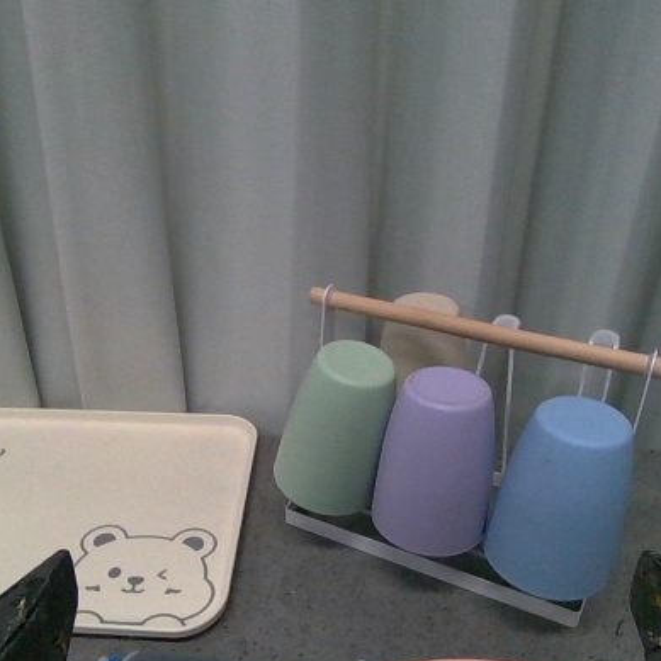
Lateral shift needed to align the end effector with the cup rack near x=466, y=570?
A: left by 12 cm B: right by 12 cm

B

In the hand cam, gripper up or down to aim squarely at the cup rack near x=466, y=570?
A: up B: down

B

